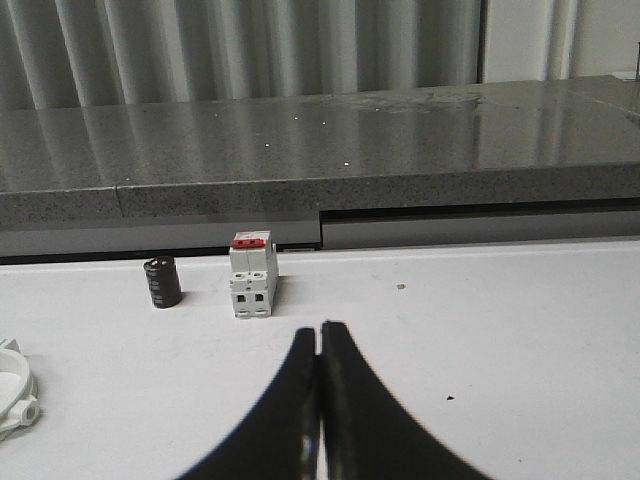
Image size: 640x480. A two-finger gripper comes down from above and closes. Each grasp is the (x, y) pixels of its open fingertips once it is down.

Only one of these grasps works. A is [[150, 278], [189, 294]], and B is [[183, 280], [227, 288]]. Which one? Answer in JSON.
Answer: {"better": "A", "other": "finger_hits_object"}

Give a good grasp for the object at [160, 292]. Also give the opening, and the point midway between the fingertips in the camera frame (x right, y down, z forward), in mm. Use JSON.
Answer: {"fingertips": [[144, 302], [181, 274]], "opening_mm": 59, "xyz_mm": [-158, 62, 510]}

